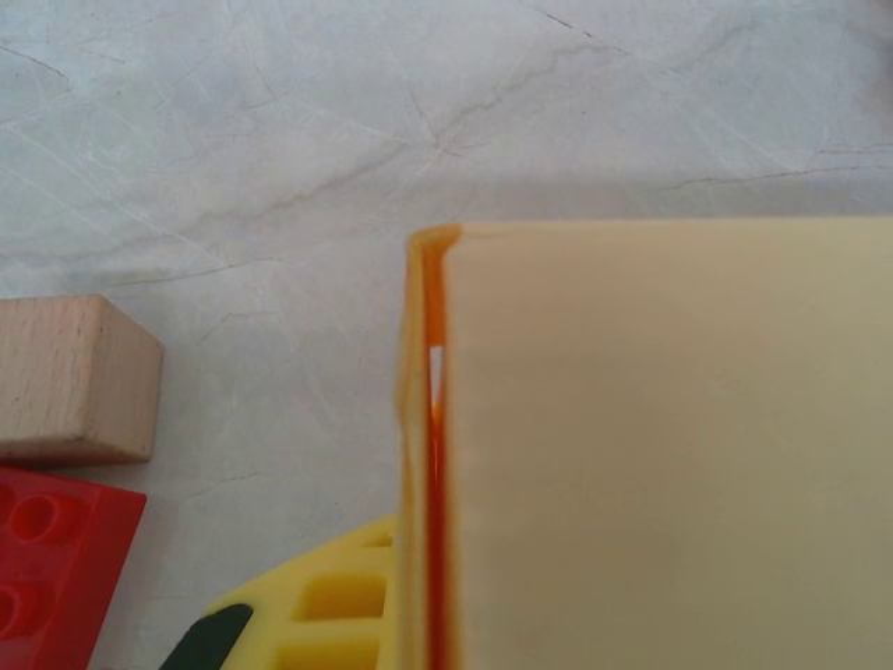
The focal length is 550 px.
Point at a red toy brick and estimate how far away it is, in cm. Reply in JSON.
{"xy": [66, 531], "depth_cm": 10.3}
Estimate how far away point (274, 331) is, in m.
0.141
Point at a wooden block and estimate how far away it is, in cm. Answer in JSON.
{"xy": [78, 366], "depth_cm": 10.5}
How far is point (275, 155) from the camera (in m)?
0.161
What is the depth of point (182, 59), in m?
0.174
